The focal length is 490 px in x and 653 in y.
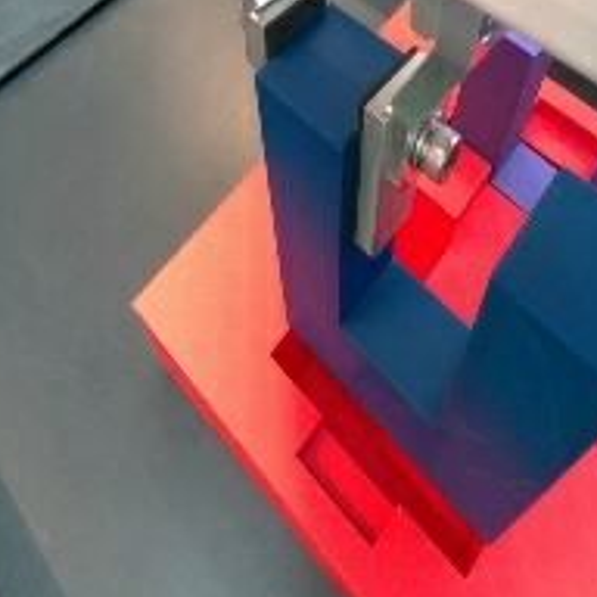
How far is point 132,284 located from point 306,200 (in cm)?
18.5

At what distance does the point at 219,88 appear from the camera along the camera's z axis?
351mm

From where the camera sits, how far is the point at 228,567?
23.7cm

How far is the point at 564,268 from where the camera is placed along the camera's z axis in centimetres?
9.9

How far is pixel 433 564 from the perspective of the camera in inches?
7.27

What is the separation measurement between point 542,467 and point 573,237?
47mm

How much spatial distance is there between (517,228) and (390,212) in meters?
0.142

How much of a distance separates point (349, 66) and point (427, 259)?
0.541 ft

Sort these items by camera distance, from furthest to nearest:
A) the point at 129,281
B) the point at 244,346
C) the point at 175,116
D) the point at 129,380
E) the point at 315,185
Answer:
the point at 175,116 > the point at 129,281 > the point at 129,380 > the point at 244,346 > the point at 315,185

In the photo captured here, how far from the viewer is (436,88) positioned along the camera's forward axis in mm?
110

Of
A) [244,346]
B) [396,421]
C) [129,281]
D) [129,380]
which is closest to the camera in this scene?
[396,421]

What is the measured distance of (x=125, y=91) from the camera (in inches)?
13.91

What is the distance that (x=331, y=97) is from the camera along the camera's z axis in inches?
4.86

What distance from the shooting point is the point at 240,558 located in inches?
9.38

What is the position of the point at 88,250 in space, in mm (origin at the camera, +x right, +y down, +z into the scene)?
(-132, -23, 306)

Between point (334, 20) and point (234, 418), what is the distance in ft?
0.417

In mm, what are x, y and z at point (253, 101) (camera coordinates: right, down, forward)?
(-32, -106, 345)

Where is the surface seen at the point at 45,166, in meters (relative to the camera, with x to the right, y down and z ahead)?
(-0.173, -0.068, 0.332)

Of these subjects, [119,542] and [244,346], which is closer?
[244,346]

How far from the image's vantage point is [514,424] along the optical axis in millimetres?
121

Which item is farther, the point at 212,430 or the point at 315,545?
the point at 212,430

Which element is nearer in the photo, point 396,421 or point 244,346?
point 396,421

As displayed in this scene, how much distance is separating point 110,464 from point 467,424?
192 millimetres
